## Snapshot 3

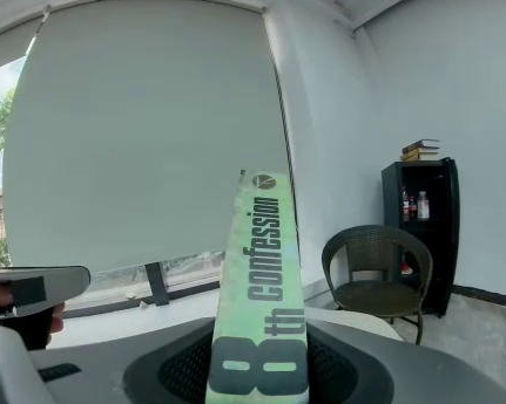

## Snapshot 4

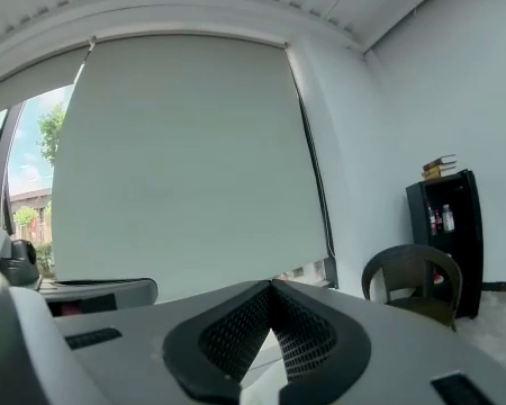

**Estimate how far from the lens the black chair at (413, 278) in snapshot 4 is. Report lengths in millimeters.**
723

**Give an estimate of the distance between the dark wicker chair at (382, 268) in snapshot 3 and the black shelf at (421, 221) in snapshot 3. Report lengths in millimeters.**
463

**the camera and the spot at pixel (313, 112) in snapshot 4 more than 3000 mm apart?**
no

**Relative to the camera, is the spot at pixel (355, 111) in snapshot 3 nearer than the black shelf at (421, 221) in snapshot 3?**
no

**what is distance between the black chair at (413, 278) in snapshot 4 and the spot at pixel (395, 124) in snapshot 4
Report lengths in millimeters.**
1529

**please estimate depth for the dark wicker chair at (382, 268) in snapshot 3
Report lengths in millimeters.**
830

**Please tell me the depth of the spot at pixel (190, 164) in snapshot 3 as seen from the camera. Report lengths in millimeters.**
955

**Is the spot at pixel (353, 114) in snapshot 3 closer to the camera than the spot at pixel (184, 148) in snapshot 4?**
no

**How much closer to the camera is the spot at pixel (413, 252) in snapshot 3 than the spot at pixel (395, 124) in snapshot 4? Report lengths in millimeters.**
625

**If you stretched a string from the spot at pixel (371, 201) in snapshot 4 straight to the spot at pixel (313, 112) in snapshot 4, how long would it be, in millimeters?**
806

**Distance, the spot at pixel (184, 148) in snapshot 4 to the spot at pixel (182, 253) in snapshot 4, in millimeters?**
598

